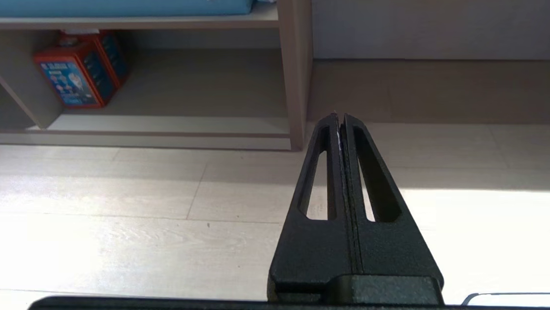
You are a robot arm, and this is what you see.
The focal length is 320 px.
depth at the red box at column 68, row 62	94.4 cm
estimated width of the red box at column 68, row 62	16.7 cm
